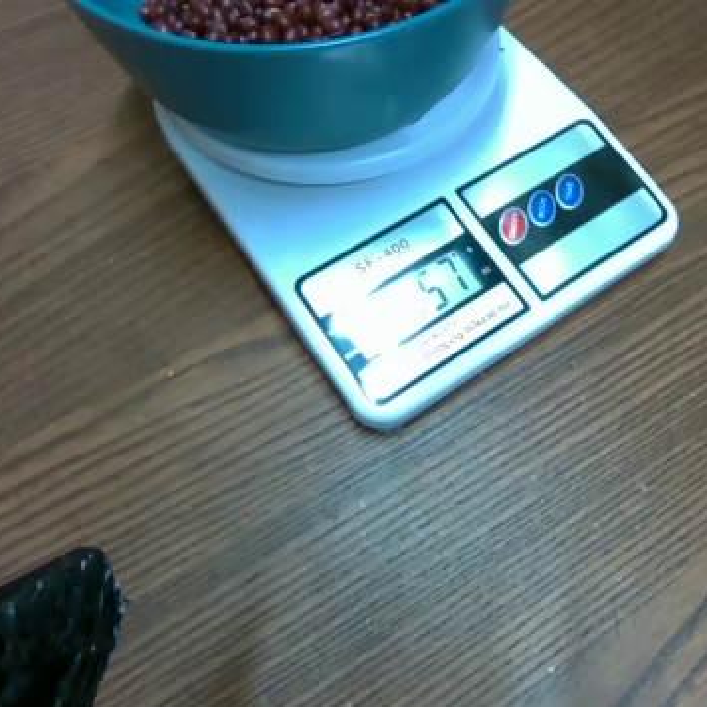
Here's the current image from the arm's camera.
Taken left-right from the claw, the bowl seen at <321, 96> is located 3.2 centimetres to the left.
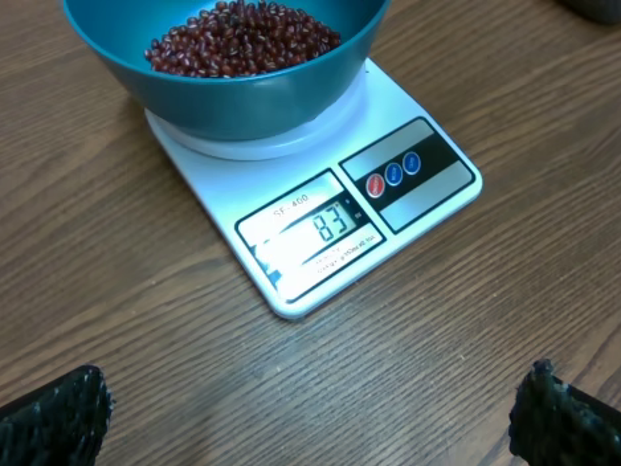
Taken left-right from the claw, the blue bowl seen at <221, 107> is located 4.3 centimetres to the left.
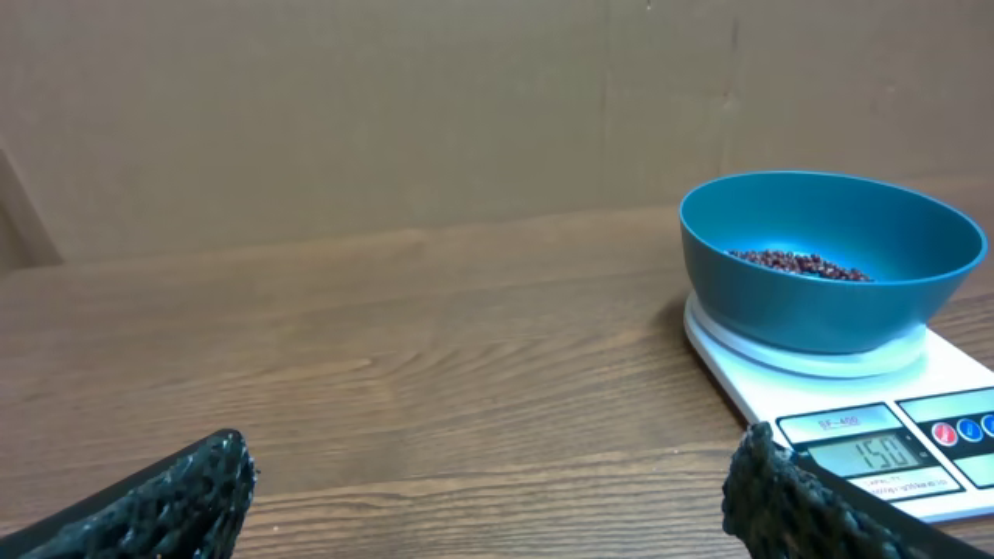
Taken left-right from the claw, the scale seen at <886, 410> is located 22.2 centimetres to the right.
